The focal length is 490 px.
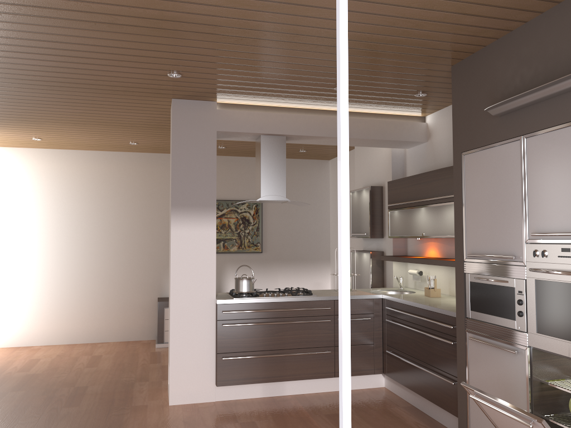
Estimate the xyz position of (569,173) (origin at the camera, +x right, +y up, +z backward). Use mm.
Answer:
(1482, 214, -2584)

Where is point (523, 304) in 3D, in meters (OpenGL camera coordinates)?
(1.39, -0.53, -2.88)

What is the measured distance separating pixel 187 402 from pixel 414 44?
342 centimetres

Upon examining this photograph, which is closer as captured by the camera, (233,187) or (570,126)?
(570,126)

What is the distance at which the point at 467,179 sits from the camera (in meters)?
3.43

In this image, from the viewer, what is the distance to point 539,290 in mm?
2763

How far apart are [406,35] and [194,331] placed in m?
2.95

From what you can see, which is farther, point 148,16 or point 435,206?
point 435,206

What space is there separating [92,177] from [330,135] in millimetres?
3860

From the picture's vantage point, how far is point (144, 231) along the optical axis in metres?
7.14

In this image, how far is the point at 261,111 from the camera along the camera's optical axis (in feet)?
15.3

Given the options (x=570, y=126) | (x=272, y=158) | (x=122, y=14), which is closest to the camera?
(x=570, y=126)

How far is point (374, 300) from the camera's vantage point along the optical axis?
4.74m

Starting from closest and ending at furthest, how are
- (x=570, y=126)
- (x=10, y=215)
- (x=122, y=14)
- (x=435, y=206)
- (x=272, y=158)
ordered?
(x=570, y=126)
(x=122, y=14)
(x=435, y=206)
(x=272, y=158)
(x=10, y=215)

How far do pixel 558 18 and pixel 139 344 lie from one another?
6.12 m

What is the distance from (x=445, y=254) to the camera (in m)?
4.72

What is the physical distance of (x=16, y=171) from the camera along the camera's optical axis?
6.75 metres

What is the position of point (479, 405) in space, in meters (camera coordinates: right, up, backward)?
(1.07, -1.06, -2.72)

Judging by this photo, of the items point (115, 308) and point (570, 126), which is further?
point (115, 308)

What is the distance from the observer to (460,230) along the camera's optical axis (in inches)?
137

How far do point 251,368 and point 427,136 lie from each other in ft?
9.40

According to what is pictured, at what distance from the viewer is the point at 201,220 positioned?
4439mm

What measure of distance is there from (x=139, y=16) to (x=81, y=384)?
3728 millimetres
